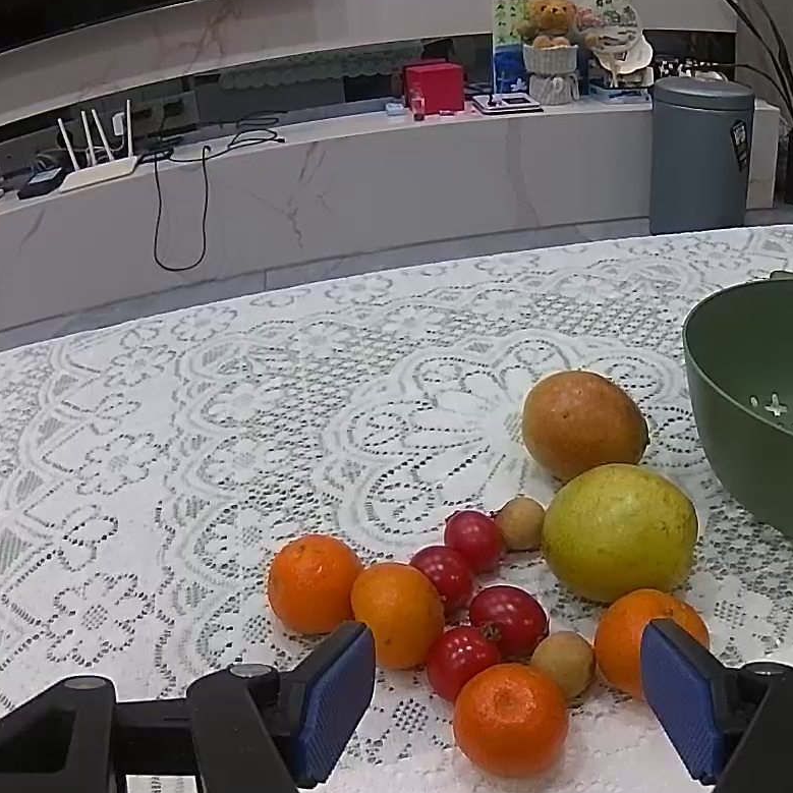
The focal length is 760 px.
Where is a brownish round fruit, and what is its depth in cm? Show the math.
Pixel: (578, 426)
Opposite edges: (522, 436), (638, 408)
Span in the image = √((638 - 522)² + (436 - 408)²) = 119 px
Real span ≈ 6.4 cm
Depth = focal length · real span / span in the image = 760 · 6.4 / 119 = 40.9 cm
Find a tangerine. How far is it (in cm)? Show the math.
Pixel: (510, 725)
Opposite edges: (454, 714), (567, 726)
Span in the image = √((567 - 454)² + (726 - 714)²) = 114 px
Real span ≈ 4.2 cm
Depth = focal length · real span / span in the image = 760 · 4.2 / 114 = 28.0 cm
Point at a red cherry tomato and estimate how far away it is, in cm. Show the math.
Pixel: (499, 610)
Opposite edges: (480, 590), (537, 644)
Span in the image = √((537 - 480)² + (644 - 590)²) = 79 px
Real span ≈ 3.4 cm
Depth = focal length · real span / span in the image = 760 · 3.4 / 79 = 32.7 cm
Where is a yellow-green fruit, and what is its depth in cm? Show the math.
Pixel: (623, 527)
Opposite edges: (543, 545), (696, 517)
Span in the image = √((696 - 543)² + (545 - 517)²) = 156 px
Real span ≈ 6.9 cm
Depth = focal length · real span / span in the image = 760 · 6.9 / 156 = 33.6 cm
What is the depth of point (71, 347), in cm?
60.5
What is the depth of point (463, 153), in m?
1.740
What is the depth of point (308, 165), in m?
1.656
